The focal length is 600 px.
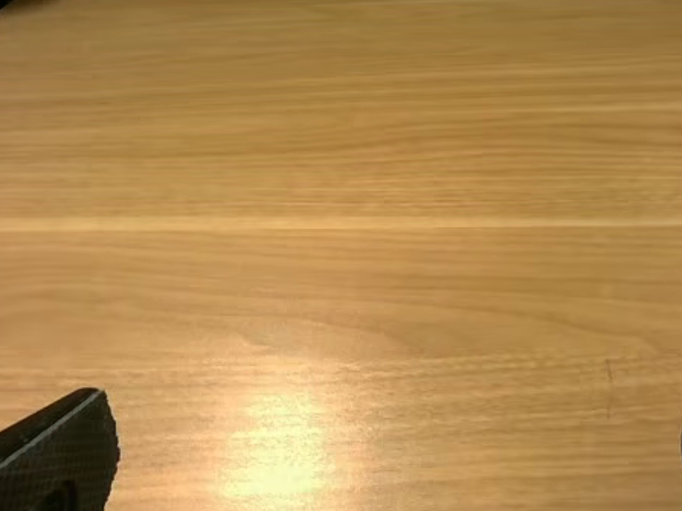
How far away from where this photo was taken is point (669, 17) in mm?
444

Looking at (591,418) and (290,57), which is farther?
(290,57)

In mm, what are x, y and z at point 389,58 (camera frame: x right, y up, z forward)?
(37, 147, 438)

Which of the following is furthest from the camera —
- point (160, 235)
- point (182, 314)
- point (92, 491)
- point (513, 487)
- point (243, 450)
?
point (160, 235)

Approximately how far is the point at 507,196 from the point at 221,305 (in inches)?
6.26

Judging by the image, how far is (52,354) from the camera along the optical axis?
0.908ft

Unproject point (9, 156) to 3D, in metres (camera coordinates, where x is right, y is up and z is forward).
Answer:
(-0.211, 0.064, 0.394)

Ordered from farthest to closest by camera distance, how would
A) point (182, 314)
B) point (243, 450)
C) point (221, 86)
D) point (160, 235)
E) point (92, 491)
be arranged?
point (221, 86) > point (160, 235) > point (182, 314) > point (243, 450) > point (92, 491)

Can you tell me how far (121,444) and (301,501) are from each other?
0.251ft

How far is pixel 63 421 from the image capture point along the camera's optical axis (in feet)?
0.25

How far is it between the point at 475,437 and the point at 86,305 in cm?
19.1

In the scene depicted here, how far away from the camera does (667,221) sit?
0.953 feet

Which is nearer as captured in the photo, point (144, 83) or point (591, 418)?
point (591, 418)

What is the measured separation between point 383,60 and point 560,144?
0.16 metres

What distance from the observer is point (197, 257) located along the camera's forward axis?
310 millimetres

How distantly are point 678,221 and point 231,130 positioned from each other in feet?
0.89

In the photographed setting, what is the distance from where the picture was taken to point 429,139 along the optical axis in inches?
14.19

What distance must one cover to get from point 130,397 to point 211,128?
19.8 cm

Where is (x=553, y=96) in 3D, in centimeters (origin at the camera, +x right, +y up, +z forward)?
(14.1, 10.5, 38.1)

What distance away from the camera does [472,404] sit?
234 mm

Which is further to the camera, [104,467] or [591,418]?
[591,418]

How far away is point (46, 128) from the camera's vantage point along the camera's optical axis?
41.4 cm

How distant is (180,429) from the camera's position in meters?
0.24
